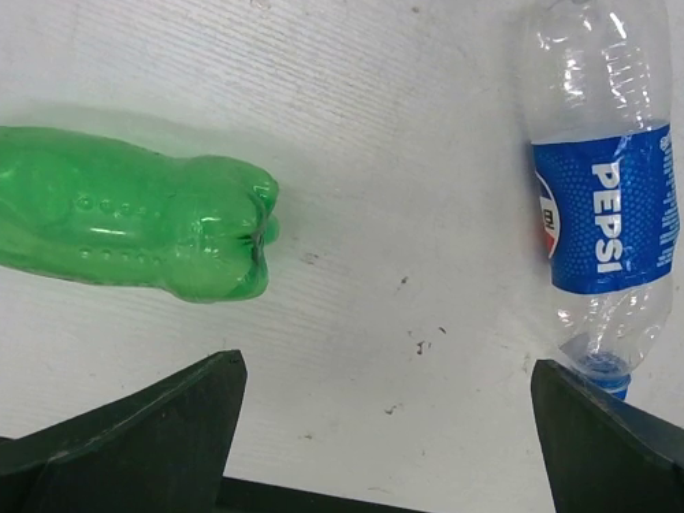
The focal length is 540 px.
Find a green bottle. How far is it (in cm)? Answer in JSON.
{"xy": [67, 204], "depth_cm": 19.0}
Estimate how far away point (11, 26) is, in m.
0.218
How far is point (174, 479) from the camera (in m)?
0.108
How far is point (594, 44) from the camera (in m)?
0.241
